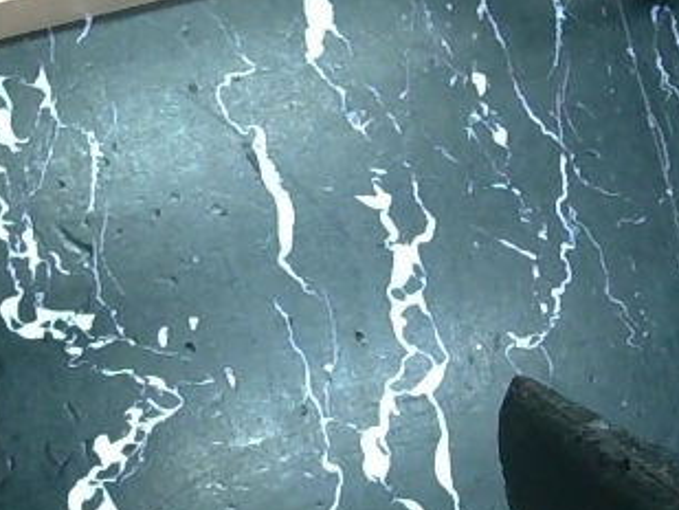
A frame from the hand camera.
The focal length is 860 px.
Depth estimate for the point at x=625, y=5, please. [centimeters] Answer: 36.2 centimeters, roughly.
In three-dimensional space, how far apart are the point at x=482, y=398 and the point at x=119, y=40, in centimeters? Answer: Approximately 19.0 centimeters.
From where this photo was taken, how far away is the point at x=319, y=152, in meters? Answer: Close to 0.318 meters.
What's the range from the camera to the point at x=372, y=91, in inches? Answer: The depth is 12.8 inches.
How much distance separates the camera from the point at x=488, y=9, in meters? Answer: Looks like 0.341 meters.
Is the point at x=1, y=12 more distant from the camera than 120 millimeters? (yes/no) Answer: Yes.
